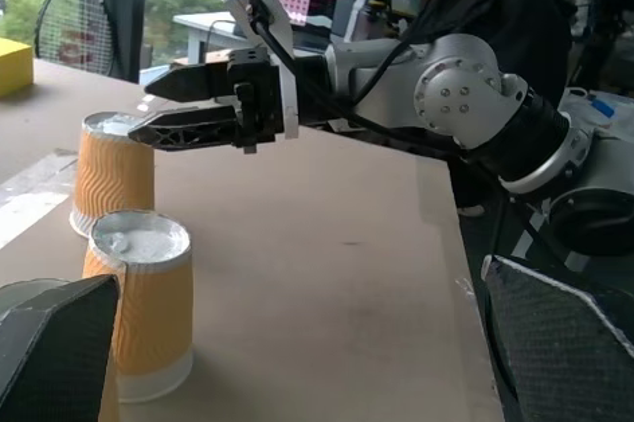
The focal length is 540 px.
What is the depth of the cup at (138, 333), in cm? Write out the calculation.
True span ≈ 10.0 cm
Edges: (138, 211), (138, 401)
Span in the image = 401 − 211 = 190 px
Depth = focal length × true span ÷ span in the image = 540 × 10.0 ÷ 190 = 28.4 cm
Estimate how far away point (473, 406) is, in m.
0.32
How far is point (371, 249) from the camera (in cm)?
47.2
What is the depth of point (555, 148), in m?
0.36
